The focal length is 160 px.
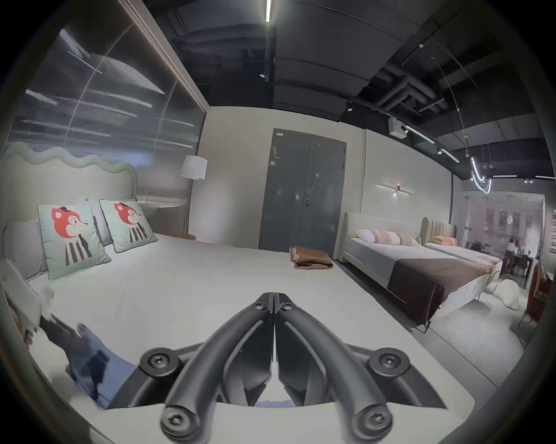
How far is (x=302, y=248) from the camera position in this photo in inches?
50.85

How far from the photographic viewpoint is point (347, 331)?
0.45 m

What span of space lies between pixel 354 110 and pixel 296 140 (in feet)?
5.23

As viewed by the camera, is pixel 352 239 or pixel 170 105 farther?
pixel 352 239

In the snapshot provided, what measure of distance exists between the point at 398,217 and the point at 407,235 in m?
0.49

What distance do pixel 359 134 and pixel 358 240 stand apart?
2.16m

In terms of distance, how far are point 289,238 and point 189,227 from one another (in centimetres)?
186.8

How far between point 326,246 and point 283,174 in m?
1.56

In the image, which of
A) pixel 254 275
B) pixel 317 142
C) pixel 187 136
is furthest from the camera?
pixel 317 142

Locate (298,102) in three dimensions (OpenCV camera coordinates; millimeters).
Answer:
(356, -2136, 2411)

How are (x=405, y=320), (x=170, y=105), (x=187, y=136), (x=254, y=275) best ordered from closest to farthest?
(x=254, y=275) < (x=405, y=320) < (x=170, y=105) < (x=187, y=136)

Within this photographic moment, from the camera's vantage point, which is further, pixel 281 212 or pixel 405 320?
pixel 281 212

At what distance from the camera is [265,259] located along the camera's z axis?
3.660 feet

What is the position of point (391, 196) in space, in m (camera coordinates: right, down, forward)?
(2.443, -0.563, 2.969)

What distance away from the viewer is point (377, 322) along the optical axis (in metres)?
0.48

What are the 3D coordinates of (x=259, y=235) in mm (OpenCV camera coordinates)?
(-331, 231, 2935)

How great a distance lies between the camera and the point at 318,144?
9.203 ft

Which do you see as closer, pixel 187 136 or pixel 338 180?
pixel 187 136

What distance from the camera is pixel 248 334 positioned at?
0.07 metres

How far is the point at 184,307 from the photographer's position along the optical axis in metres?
0.47

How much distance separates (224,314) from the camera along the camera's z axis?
486 millimetres

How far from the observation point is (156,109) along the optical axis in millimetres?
1291

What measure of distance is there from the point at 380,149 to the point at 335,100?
59.39 inches
